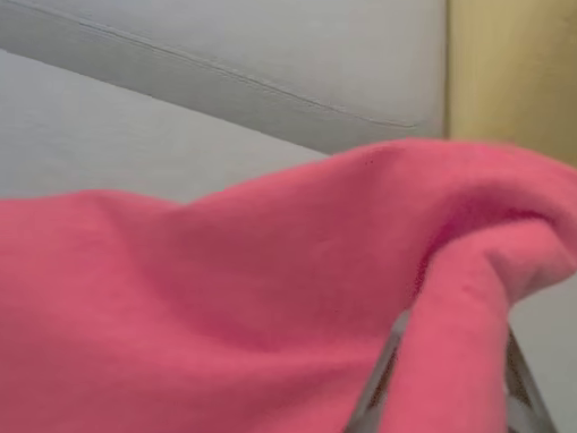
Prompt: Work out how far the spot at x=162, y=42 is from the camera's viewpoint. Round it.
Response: Approx. 21 in

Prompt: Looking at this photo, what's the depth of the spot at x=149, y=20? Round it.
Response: Approx. 21 in

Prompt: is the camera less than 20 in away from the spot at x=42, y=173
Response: Yes

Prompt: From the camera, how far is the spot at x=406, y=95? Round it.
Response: Approx. 22 in

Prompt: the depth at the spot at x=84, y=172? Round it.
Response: Approx. 11 in

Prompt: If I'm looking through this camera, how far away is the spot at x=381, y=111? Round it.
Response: Approx. 21 in

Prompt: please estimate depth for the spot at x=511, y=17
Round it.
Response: Approx. 19 in

